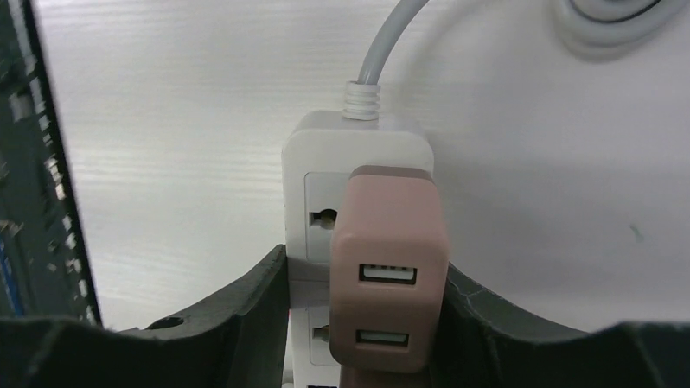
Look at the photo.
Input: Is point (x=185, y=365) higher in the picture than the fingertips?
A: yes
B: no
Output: B
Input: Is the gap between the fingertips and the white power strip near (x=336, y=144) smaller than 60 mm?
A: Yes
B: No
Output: A
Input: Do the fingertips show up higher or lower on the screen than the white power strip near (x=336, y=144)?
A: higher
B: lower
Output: B
